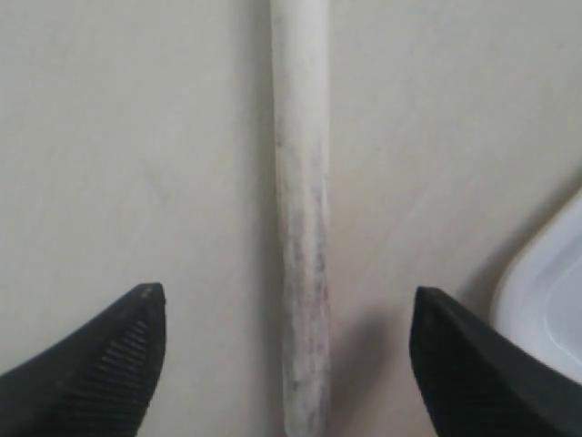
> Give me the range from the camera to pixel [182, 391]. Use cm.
14.2cm, roughly.
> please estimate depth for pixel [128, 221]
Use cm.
Pixel [128, 221] sits about 13.0cm away.
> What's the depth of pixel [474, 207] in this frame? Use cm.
Estimated at 12.5cm.
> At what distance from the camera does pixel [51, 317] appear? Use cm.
The depth is 13.8cm.
